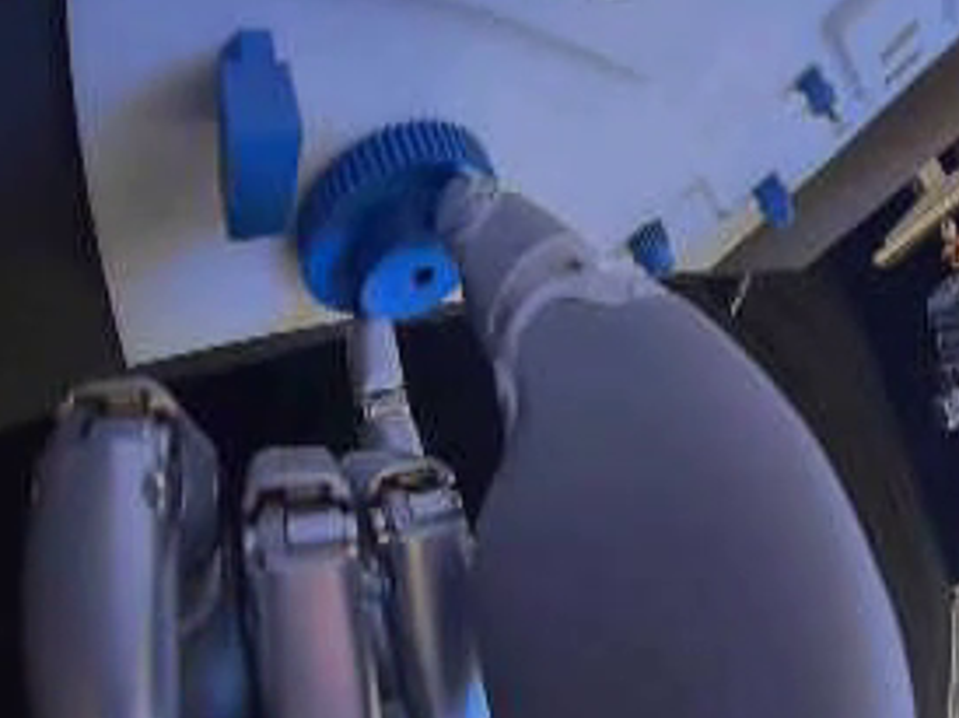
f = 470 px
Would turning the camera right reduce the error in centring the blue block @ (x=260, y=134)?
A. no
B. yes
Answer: A
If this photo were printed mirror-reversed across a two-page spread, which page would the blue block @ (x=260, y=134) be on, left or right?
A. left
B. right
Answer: B
